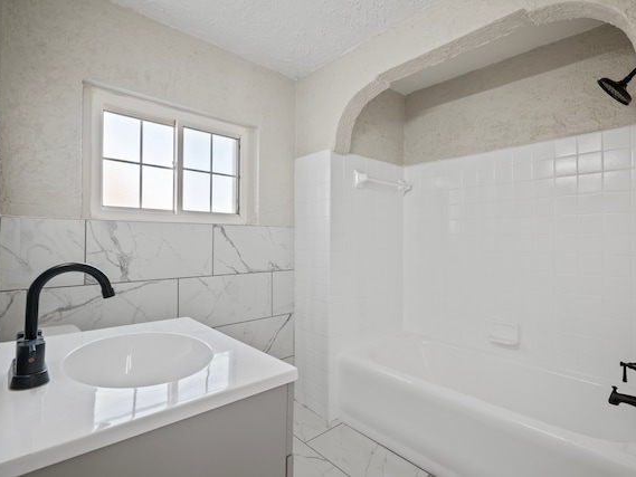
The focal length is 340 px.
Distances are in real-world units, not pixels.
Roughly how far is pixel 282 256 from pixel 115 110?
129 cm

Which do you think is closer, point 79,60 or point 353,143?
point 79,60

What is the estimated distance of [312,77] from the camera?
244cm

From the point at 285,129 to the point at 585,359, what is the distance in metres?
2.41

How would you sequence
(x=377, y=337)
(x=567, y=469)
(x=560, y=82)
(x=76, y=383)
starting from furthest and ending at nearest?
(x=377, y=337), (x=560, y=82), (x=567, y=469), (x=76, y=383)

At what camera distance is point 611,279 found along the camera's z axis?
5.98 ft

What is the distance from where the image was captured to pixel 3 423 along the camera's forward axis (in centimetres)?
69

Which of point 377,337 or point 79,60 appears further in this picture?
point 377,337

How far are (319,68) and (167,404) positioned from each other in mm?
2271

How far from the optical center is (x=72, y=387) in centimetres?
85

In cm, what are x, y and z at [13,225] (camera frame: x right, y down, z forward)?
(-128, -6, 150)

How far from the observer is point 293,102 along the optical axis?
2.55 metres

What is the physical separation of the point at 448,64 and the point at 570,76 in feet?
2.46

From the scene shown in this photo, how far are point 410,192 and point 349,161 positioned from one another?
692 mm

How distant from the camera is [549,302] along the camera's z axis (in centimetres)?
206

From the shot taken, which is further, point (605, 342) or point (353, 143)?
point (353, 143)

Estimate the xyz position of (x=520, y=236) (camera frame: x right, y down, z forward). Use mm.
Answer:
(1333, -15, 2184)

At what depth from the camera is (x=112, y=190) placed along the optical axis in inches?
72.7

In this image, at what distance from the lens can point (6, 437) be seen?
0.65m

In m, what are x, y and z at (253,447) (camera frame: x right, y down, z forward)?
(-0.16, 0.53, 0.87)

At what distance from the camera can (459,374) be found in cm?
232

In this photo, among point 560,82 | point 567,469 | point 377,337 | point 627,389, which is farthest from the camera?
point 377,337

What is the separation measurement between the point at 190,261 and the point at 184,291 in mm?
167
